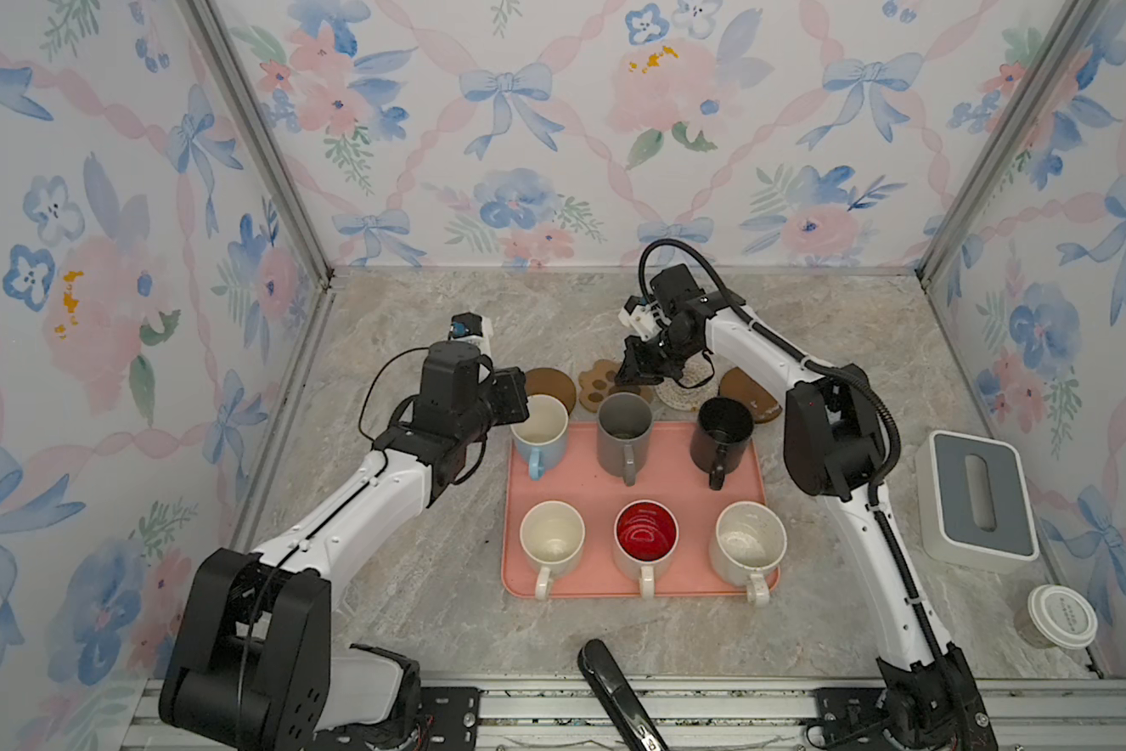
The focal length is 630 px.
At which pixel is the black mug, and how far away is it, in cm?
(721, 437), 97.0 cm
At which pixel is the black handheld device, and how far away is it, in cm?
(624, 708), 72.3 cm
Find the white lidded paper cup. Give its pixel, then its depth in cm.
(1065, 617), 77.3 cm
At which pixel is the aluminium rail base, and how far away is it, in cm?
(544, 745), 74.3 cm
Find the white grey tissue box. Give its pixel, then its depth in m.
(976, 510), 0.873 m
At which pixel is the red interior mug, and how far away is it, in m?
(647, 533), 0.885 m
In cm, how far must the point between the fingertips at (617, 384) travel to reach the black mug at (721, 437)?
19.4
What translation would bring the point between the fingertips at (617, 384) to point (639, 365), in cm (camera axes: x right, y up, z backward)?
2.8, 3.6, 9.9
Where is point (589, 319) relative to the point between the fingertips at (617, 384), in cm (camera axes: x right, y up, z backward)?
-4.7, 11.0, -9.7
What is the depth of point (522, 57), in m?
0.952
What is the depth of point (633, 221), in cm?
118.0
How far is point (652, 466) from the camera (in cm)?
97.5
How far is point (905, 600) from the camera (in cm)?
66.8
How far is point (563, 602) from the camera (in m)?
0.845
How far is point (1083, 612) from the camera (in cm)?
77.0
